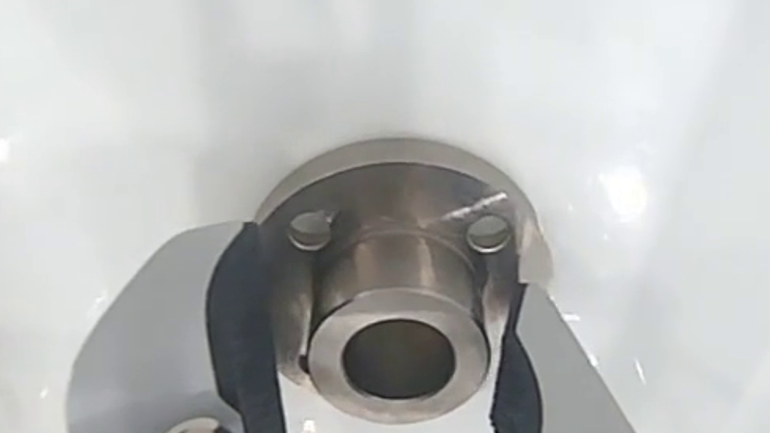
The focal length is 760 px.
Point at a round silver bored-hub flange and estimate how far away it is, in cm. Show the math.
Position in the image: (400, 247)
Endpoints: (387, 140), (428, 418)
Span in the image = √((428 - 387)² + (418 - 140)²) = 281 px
Real span ≈ 4.9 cm
Distance = focal length · real span / span in the image = 760 · 4.9 / 281 = 13.3 cm
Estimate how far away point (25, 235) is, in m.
0.13
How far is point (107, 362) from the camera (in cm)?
10.1
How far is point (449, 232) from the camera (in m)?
0.13
